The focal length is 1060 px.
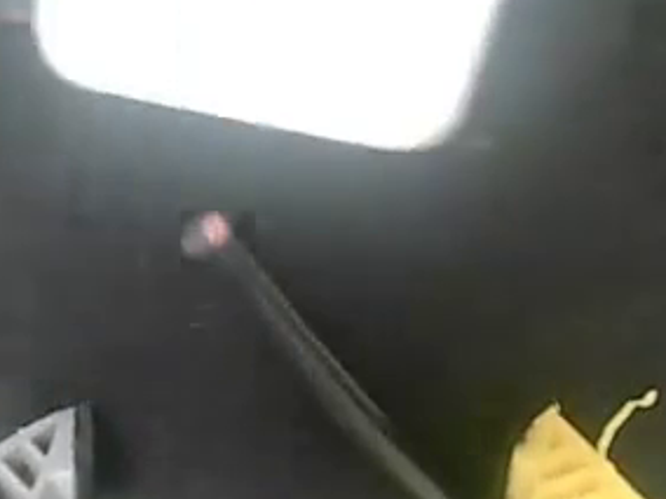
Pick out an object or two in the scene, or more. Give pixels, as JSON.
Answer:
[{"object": "black cord", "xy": [322, 385]}]

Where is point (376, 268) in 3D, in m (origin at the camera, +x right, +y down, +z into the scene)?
(0.004, 0.002, 0.109)

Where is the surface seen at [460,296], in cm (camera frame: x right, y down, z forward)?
(1.3, 0.5, 11.2)

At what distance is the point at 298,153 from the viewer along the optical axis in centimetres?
10.2

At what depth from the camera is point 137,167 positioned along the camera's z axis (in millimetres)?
100

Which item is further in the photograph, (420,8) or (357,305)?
(357,305)

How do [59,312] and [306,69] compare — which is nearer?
[306,69]

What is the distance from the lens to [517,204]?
10.8 cm

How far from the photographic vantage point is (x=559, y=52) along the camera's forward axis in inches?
3.98

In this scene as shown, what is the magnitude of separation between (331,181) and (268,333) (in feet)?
0.059

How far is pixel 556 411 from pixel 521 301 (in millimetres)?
15

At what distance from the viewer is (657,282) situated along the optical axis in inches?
4.48

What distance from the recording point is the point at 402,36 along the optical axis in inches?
2.99

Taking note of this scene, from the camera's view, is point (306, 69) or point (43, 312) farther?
point (43, 312)

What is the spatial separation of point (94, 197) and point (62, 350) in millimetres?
18

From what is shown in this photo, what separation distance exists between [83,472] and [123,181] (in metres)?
0.033

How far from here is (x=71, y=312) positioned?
4.19 inches

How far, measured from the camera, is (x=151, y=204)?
0.335 ft
